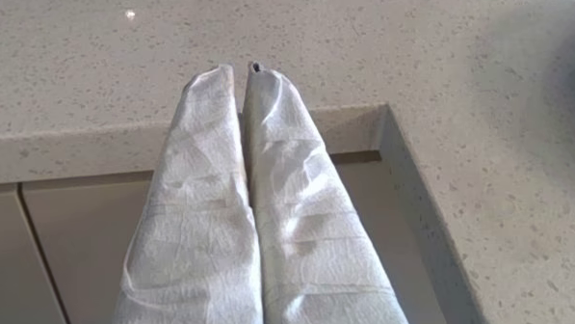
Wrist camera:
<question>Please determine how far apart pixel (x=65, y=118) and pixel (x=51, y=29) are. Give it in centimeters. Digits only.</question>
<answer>8.6</answer>
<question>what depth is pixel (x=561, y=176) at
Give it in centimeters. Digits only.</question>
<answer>33.6</answer>
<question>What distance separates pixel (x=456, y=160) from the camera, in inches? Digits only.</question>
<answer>13.3</answer>
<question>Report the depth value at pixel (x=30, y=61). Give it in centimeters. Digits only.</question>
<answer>36.5</answer>
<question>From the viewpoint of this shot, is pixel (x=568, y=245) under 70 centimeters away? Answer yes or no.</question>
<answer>Yes.</answer>
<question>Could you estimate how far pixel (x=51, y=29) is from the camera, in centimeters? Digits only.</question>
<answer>38.6</answer>
